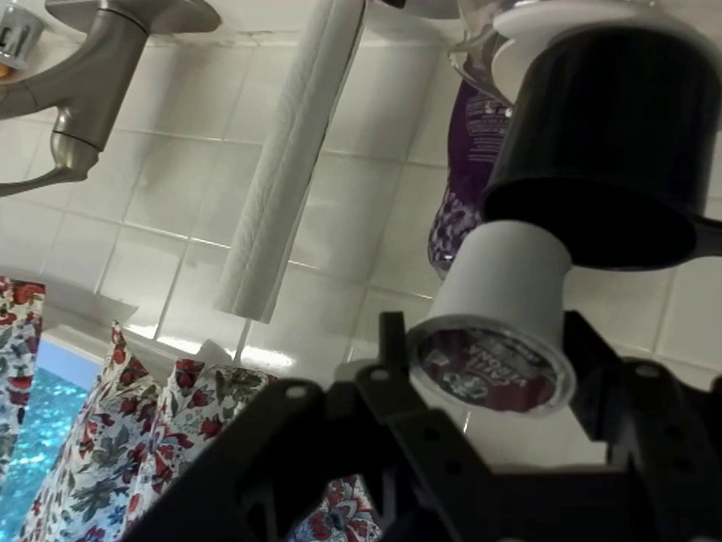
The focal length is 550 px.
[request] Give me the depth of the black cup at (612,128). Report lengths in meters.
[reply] 0.171 meters
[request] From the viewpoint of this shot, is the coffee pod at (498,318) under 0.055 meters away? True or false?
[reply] False
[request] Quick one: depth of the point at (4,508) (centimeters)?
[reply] 56.3 centimeters
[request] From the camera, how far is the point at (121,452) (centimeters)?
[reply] 47.8 centimeters
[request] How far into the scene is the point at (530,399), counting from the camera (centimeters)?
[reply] 14.8 centimeters
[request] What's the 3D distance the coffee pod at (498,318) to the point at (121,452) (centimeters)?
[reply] 44.0 centimeters
